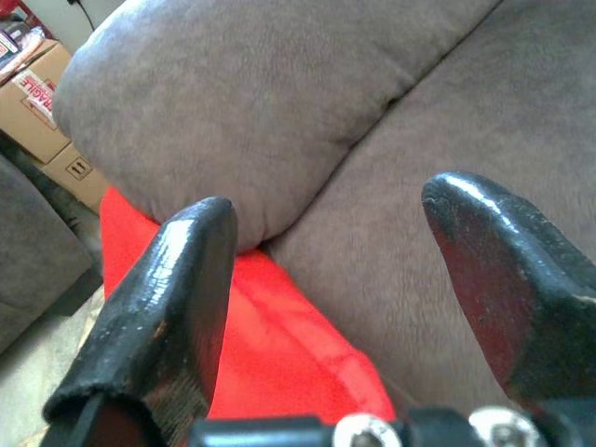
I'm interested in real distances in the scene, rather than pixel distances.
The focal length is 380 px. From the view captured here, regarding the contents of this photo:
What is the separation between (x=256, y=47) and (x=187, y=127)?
0.279ft

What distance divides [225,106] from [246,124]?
0.020m

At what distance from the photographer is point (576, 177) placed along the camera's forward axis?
0.248 m

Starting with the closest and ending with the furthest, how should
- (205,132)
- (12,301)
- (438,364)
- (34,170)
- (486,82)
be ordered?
(438,364)
(205,132)
(486,82)
(12,301)
(34,170)

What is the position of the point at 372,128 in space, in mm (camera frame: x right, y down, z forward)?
(71, -85, 353)

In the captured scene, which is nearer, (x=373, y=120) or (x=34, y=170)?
(x=373, y=120)

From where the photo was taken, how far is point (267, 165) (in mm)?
297

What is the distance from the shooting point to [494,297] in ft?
0.238

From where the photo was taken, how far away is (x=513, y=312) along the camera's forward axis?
67 millimetres

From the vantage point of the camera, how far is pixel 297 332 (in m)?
0.216

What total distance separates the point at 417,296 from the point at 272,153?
0.501ft

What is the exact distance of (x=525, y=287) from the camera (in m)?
0.063

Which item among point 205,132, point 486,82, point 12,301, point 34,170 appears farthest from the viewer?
point 34,170

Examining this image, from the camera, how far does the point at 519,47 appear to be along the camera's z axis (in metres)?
0.339

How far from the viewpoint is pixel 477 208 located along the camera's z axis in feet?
0.254

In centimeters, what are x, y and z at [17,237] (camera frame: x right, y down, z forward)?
(-58.3, 4.2, 77.8)

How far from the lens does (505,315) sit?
70 millimetres

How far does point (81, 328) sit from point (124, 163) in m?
0.798

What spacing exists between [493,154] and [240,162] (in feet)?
0.628

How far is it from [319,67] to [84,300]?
91.1 cm

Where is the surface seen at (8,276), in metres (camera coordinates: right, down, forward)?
(-0.614, 0.124, 0.796)

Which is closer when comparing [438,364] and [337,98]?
[438,364]

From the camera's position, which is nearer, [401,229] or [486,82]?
[401,229]
